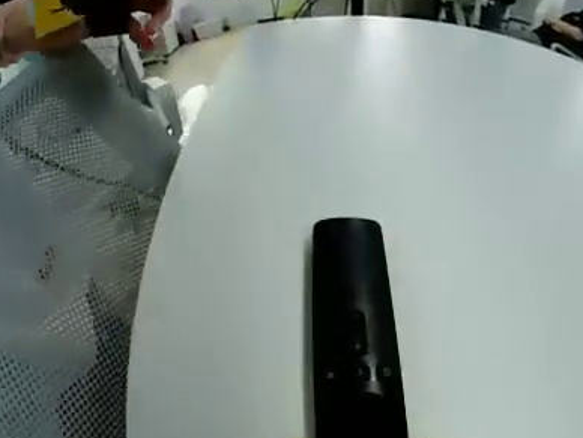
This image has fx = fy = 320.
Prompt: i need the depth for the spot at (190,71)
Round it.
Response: Looks like 271 centimetres.

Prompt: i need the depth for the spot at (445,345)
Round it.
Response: Looks like 13 centimetres.

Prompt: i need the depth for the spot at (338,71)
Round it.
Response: Looks like 35 centimetres.

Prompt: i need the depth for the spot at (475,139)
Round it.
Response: Looks like 24 centimetres.

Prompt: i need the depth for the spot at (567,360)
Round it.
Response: Looks like 11 centimetres.

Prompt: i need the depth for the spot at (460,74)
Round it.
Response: Looks like 34 centimetres.

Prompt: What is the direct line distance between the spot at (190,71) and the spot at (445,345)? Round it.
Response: They're about 318 centimetres apart.

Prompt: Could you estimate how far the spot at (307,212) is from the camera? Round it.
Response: About 19 centimetres.

